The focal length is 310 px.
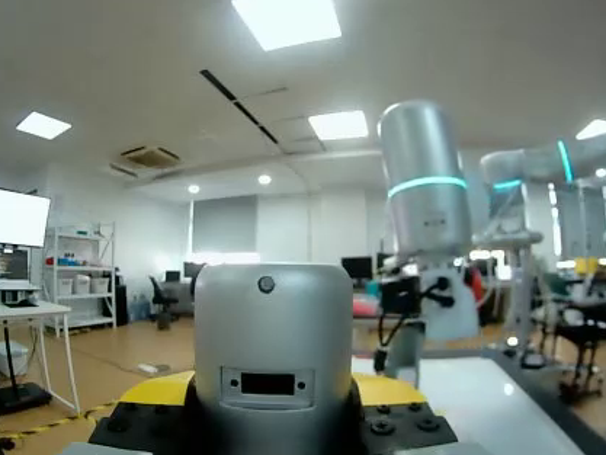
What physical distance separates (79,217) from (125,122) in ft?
6.97

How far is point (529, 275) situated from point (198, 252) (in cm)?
527.3

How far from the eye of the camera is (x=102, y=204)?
4400mm

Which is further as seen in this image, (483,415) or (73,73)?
(73,73)

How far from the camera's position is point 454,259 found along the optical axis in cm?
31.7

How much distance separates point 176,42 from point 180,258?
4.74 metres

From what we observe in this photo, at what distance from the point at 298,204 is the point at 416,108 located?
199.26 inches

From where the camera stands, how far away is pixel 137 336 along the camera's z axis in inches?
145.02

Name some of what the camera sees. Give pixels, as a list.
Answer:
- probe [269, 380]

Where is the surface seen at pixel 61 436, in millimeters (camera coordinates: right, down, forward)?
(-1345, 1179, 1023)

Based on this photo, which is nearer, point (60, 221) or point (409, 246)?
point (409, 246)

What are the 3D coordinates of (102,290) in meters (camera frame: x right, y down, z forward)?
(-3.122, 0.954, 4.011)

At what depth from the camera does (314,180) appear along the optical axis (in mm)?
5193

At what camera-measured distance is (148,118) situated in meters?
2.95

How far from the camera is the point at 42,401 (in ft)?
4.23

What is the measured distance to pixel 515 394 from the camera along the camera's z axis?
40.9 cm

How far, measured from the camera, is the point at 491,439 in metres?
0.29

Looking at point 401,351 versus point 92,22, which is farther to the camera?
point 92,22
